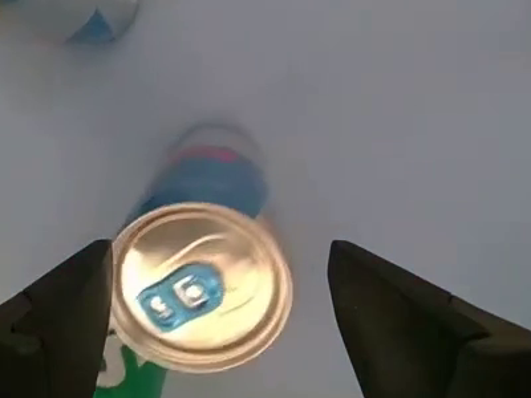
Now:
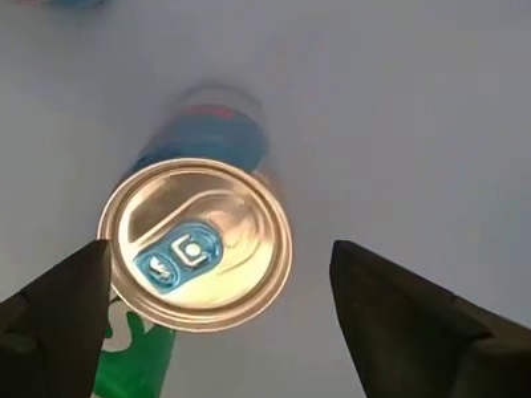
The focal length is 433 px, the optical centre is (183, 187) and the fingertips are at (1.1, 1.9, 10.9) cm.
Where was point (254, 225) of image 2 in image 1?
[255, 269]
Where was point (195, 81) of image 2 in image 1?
[197, 119]
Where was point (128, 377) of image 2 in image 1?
out of view
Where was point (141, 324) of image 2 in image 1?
[135, 361]
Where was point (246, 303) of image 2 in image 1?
[245, 343]
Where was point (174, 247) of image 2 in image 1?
[176, 288]
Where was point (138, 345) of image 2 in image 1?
[131, 383]
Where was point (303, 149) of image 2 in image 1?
[301, 192]
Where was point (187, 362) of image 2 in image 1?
out of view
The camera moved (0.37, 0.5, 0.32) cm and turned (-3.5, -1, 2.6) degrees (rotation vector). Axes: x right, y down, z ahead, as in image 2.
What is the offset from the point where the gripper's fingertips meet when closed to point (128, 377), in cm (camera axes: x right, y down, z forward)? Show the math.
In image 1: out of view, so can't triangulate
Estimated depth ≈ 16.2 cm
Right of the camera = (x - centre x) * depth / focal length = (128 - 183) * 16.2 / 433 = -2.1 cm
Down from the camera = (y - centre y) * depth / focal length = (377 - 187) * 16.2 / 433 = 7.1 cm
Offset = (right, down, depth) - fingertips = (-2.1, 7.1, 16.2) - (1.1, 1.9, 10.9) = (-3.2, 5.2, 5.3) cm
Would closing now pinch that exact spot? no
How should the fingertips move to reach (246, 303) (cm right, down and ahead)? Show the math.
In image 1: (245, 343)
Lens distortion: small
Without the rotation = (245, 343) rotated by (3.5, 1, -2.6) degrees = (258, 311)
Parallax in x = 258 - 246 = 12 px
Pixels from centre = 258 - 183 = 75 px
Depth = (focal length * move right - pixels from centre * move ahead) / parallax = (433 * 0.37 - 75 * 0.32) / 12 = (160.21 - 24) / 12 = 136.21 / 12 = 11.4 cm
Right of the camera = (x - centre x) * depth / focal length = (246 - 183) * 11.4 / 433 = 1.7 cm
Down from the camera = (y - centre y) * depth / focal length = (303 - 187) * 11.4 / 433 = 3.1 cm
Offset = (right, down, depth) - fingertips = (1.7, 3.1, 11.4) - (1.1, 1.9, 10.9) = (0.6, 1.2, 0.5) cm
Would closing now pinch that exact spot? maybe
